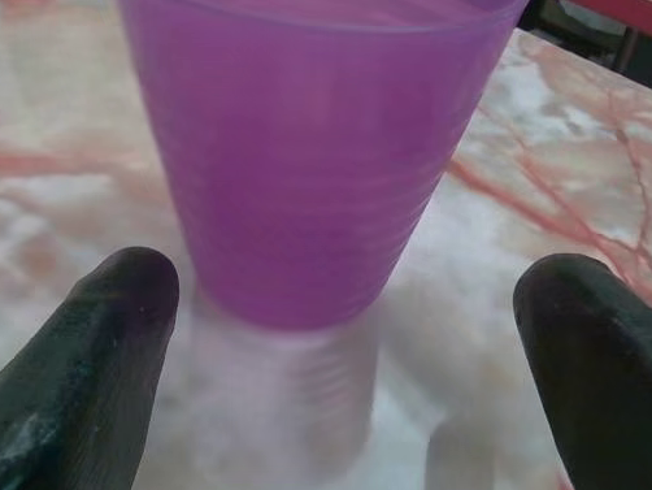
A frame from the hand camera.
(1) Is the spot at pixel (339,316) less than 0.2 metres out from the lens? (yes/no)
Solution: yes
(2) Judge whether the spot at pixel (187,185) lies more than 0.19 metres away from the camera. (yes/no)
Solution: no
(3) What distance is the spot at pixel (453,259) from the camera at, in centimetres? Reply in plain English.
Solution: The spot at pixel (453,259) is at a depth of 15.7 centimetres.
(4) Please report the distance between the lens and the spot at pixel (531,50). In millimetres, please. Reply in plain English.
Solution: In this image, the depth of the spot at pixel (531,50) is roughly 282 millimetres.
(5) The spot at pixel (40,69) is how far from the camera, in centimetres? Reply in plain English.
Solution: From where the picture was taken, the spot at pixel (40,69) is about 21.4 centimetres away.
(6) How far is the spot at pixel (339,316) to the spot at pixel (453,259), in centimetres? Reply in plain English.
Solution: A string stretched from the spot at pixel (339,316) to the spot at pixel (453,259) would measure 4.6 centimetres.
